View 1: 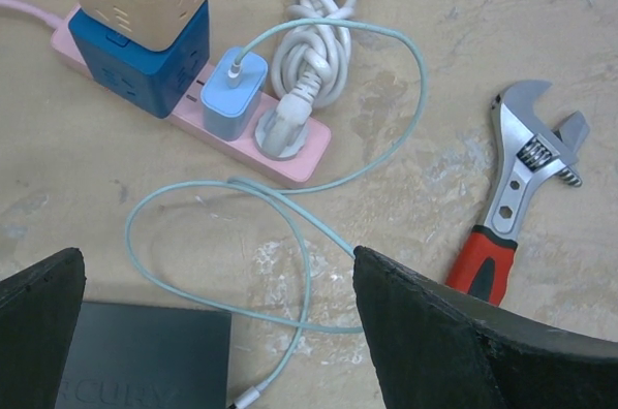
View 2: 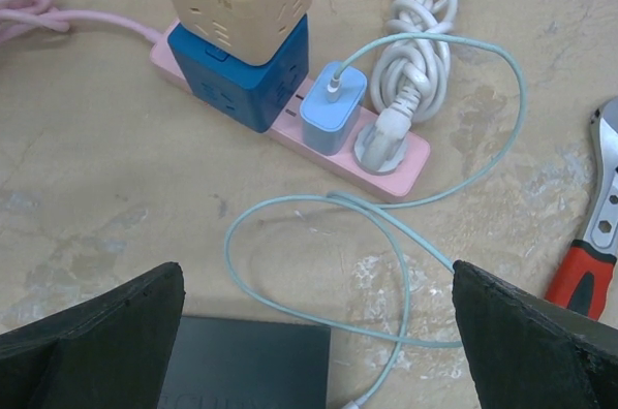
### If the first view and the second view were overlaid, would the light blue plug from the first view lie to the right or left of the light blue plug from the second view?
left

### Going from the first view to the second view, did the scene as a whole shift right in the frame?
yes

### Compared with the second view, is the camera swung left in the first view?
no

